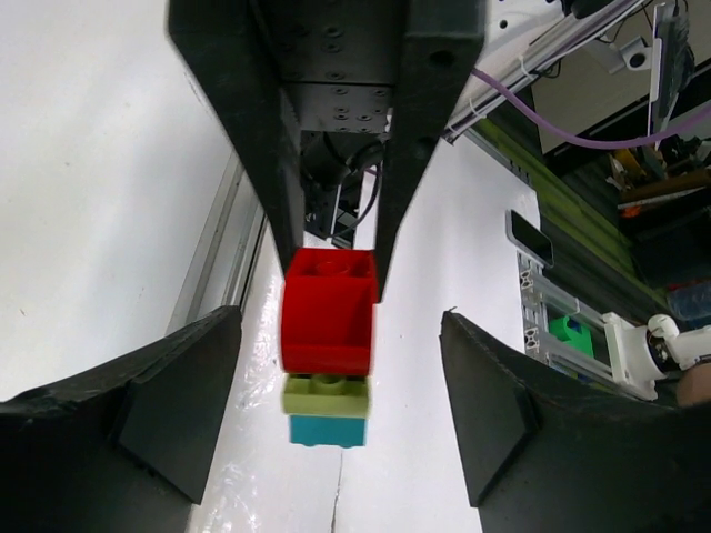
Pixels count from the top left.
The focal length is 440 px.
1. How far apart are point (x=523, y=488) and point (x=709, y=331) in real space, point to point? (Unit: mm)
1037
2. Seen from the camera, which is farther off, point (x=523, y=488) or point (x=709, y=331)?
point (x=709, y=331)
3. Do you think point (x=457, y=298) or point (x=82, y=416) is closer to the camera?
point (x=82, y=416)
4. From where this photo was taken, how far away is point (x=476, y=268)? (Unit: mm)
758
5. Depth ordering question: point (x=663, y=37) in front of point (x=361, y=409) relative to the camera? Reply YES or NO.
NO
